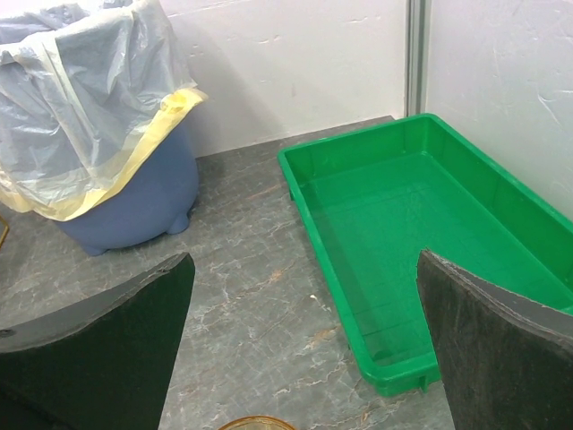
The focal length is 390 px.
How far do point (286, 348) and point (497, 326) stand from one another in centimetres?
32.0

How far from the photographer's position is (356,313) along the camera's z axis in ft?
1.306

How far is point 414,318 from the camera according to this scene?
0.380 m

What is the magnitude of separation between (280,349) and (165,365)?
277 millimetres

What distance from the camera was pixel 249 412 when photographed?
1.117 feet

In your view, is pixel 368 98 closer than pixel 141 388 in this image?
No

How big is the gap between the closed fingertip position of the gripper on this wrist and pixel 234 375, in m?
0.265

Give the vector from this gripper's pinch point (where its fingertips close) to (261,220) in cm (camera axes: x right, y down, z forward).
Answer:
(-4.0, -0.9, 39.6)

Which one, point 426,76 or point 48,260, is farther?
point 426,76

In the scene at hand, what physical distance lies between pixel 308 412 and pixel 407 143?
0.420 meters

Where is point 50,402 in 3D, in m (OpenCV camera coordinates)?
(-0.042, 0.033, 0.070)

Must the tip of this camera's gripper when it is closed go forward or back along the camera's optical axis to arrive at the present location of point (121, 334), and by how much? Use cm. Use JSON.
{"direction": "back", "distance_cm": 5.5}

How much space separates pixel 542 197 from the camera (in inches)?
16.85

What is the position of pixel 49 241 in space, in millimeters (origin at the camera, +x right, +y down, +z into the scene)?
(-354, 40, 596)

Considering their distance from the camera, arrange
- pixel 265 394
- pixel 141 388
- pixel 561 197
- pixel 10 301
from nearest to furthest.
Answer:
pixel 141 388
pixel 265 394
pixel 561 197
pixel 10 301

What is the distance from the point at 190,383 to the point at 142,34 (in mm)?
348

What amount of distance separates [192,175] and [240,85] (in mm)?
202

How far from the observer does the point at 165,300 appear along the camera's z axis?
0.401ft

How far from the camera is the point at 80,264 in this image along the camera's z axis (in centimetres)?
54.1

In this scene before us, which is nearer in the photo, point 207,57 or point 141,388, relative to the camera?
point 141,388

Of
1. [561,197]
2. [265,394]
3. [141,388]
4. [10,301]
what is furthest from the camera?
[10,301]

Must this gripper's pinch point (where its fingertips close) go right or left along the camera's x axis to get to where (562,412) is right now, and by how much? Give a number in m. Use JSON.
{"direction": "right", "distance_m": 0.040}

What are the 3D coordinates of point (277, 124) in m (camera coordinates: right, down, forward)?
(-0.014, -0.167, 0.715)

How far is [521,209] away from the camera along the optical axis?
0.412m

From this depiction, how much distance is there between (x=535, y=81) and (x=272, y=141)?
43.4cm

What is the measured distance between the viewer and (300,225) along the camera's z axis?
0.524 meters

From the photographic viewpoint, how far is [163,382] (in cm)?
12.1
